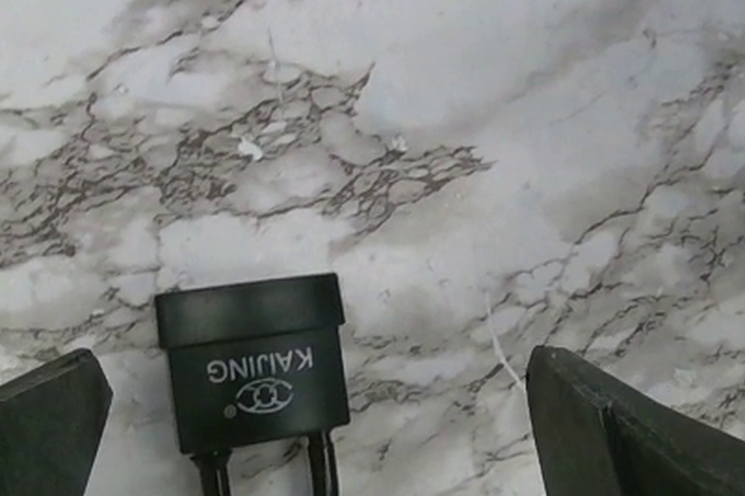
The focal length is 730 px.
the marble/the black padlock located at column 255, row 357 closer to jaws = black padlock
